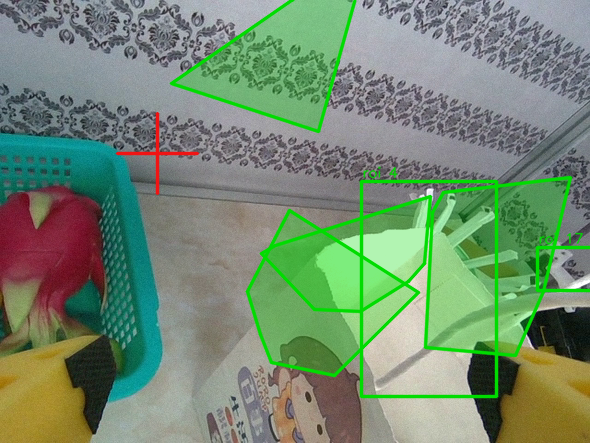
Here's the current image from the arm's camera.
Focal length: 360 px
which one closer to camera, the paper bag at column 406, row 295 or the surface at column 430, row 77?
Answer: the paper bag at column 406, row 295
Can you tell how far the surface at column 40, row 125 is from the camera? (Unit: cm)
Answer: ~42.7cm
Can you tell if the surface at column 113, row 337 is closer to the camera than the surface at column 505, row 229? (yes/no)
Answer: yes
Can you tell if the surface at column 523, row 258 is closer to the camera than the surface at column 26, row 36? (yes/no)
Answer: no
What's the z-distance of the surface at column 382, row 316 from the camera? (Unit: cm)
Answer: ~27.8cm
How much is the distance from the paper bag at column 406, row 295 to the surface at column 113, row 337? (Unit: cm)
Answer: ~26.2cm
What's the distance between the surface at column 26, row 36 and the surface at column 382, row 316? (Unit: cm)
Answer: ~42.2cm
